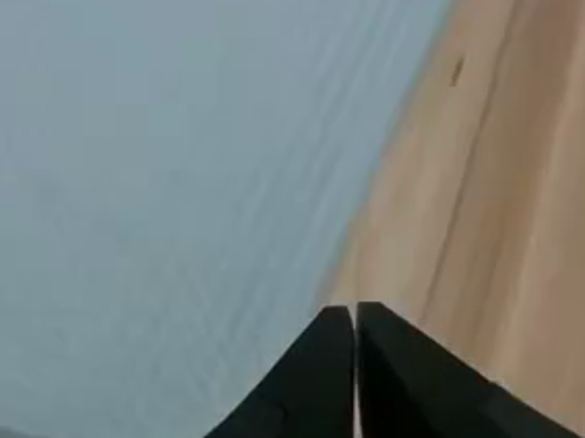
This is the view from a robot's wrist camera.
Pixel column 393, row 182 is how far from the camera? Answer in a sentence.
Its depth is about 25.9 cm.
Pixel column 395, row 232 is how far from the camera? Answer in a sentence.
Its depth is about 25.2 cm.
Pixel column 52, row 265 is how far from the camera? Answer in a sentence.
Its depth is about 21.3 cm.
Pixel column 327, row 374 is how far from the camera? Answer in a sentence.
Its depth is about 7.7 cm.
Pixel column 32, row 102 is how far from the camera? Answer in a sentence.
Its depth is about 23.1 cm.
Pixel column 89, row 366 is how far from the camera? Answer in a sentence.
Its depth is about 20.5 cm.
